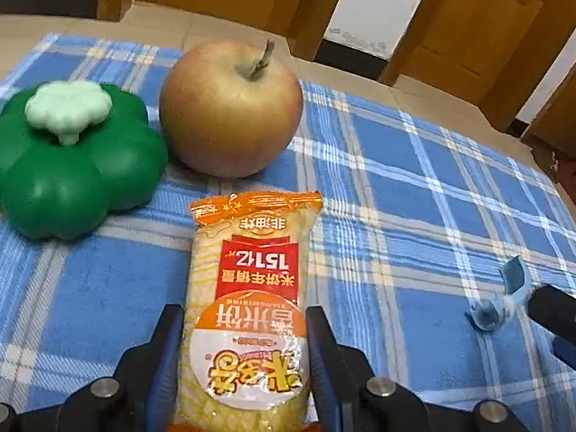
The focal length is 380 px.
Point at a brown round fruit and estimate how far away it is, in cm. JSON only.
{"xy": [230, 104], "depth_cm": 15.8}
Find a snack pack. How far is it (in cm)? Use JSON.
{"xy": [244, 380], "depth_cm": 9.8}
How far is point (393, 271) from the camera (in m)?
0.187
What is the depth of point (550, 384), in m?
0.164
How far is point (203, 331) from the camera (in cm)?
10.6
